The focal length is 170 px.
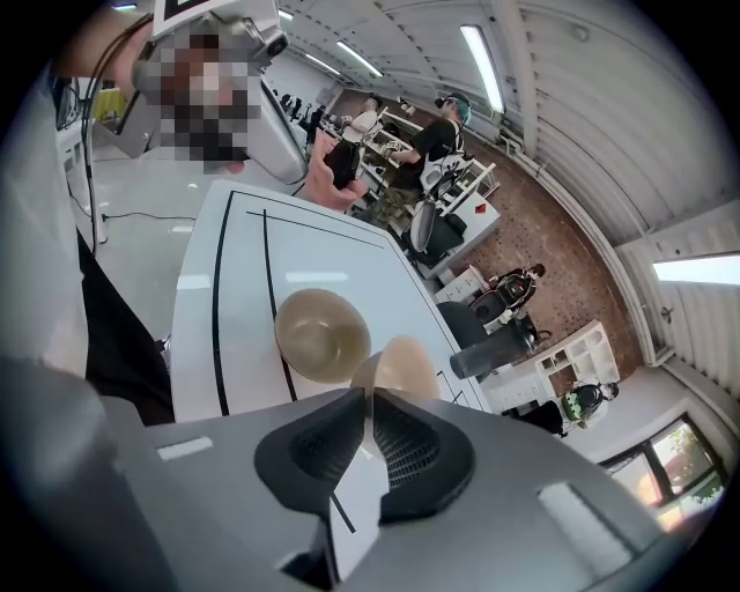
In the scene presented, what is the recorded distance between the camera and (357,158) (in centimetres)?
154.8

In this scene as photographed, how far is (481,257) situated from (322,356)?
317.0 centimetres

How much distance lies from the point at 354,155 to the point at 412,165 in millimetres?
834

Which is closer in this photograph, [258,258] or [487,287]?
[258,258]

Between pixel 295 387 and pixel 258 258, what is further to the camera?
pixel 258 258

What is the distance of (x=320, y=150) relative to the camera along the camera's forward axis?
1434mm

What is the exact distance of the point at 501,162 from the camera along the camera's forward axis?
2064 mm

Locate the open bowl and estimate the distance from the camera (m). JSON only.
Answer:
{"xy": [324, 334], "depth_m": 0.229}

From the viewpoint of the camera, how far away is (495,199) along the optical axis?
2.28 meters

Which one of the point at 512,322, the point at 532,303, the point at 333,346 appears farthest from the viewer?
the point at 532,303

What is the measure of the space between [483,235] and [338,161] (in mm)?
2241

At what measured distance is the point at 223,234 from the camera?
0.744 feet

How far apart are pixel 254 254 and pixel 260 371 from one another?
0.603 ft

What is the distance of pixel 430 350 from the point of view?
384 mm

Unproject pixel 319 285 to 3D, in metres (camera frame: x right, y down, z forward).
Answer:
(-0.089, -0.025, 0.298)

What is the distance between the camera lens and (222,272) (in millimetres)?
198

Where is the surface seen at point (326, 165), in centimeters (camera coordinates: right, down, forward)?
(-43.5, -132.7, 145.3)

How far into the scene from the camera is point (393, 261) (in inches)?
21.20
